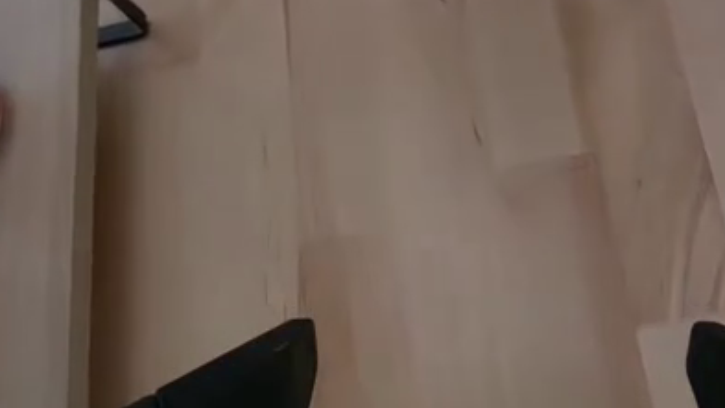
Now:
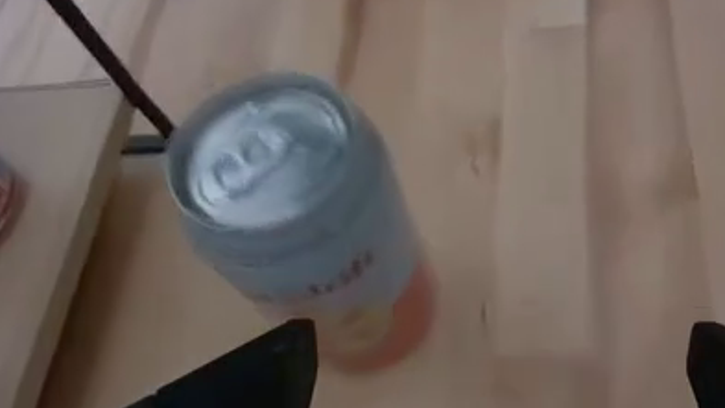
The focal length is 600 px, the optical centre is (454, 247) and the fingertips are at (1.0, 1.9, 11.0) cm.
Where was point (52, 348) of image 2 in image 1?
[89, 247]
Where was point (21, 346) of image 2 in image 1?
[59, 246]
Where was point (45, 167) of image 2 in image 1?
[20, 68]
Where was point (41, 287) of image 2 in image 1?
[59, 186]
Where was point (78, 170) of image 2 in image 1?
[59, 65]
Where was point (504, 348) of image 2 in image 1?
[500, 161]
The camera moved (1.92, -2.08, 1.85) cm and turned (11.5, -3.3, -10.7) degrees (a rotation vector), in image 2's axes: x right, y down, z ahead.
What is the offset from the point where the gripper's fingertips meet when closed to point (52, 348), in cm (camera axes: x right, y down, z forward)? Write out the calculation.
Same point in image 1: (89, 247)
Lens distortion: small
With the camera's turn undone = (89, 247) rotated by (-11.5, 3.3, 10.7) degrees = (127, 303)
Parallax in x = 127 − 52 = 75 px
Pixels from centre = 127 − 454 = -327 px
Depth = (focal length × move right − pixels from centre × move ahead) ÷ parallax = (600 × 1.92 − (-327) × 1.85) ÷ 75 = (1152 − (-604.95)) ÷ 75 = 1756.95 ÷ 75 = 23.4 cm
Right of the camera ≈ -15.9 cm
Down from the camera ≈ 4.0 cm
From the fingertips = (right, down, depth) − fingertips = (-15.9, 4.0, 23.4) − (1.0, 1.9, 11.0) = (-16.9, 2.1, 12.4) cm
Between the fingers? no
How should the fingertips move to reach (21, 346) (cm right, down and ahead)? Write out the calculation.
Same point in image 1: (59, 246)
Lens distortion: small
With the camera's turn undone = (59, 246) rotated by (-11.5, 3.3, 10.7) degrees = (100, 296)
Parallax in x = 100 − 21 = 79 px
Pixels from centre = 100 − 454 = -354 px
Depth = (focal length × move right − pixels from centre × move ahead) ÷ parallax = (600 × 1.92 − (-354) × 1.85) ÷ 79 = (1152 − (-654.9)) ÷ 79 = 1806.9 ÷ 79 = 22.9 cm
Right of the camera ≈ -16.8 cm
Down from the camera ≈ 3.8 cm
From the fingertips = (right, down, depth) − fingertips = (-16.8, 3.8, 22.9) − (1.0, 1.9, 11.0) = (-17.8, 1.9, 11.9) cm
Between the fingers? no
